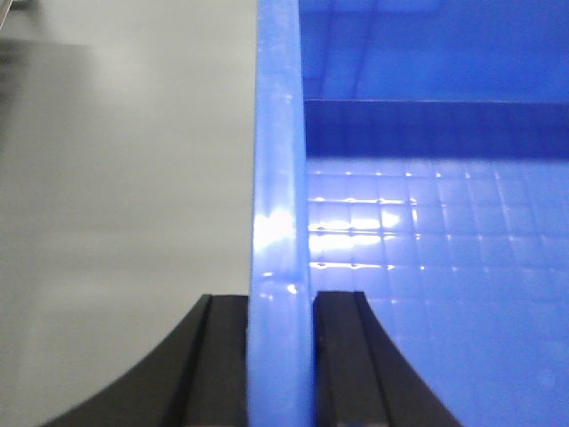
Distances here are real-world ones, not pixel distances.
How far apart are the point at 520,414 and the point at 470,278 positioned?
77 mm

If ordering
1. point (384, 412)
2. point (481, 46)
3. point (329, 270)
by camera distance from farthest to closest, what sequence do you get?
point (481, 46), point (329, 270), point (384, 412)

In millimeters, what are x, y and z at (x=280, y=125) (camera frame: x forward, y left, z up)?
(120, -2, 18)

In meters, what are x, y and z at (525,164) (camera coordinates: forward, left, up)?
(0.315, -0.179, 0.021)

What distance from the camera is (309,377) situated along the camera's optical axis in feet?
0.315

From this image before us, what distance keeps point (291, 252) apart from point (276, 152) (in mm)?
31

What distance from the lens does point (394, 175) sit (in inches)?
11.88

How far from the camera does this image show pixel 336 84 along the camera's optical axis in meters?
0.329

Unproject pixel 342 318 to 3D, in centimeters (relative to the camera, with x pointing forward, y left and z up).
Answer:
(9.9, -1.6, -2.8)

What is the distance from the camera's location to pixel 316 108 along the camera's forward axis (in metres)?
0.340

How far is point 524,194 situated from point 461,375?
0.143 meters

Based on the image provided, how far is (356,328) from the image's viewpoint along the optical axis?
3.79 inches

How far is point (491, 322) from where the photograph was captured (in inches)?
10.56

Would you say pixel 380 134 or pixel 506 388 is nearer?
pixel 506 388

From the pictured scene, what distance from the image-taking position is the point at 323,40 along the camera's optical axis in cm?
30.2

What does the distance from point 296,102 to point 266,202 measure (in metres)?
0.037

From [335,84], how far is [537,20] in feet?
0.465

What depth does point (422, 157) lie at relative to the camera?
0.297m

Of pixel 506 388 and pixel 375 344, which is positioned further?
pixel 506 388

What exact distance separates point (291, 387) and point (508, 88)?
1.026ft

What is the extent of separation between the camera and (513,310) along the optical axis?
0.916 feet

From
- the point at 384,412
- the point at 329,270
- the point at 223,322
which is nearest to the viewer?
the point at 384,412

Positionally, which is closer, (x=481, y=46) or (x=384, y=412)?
(x=384, y=412)
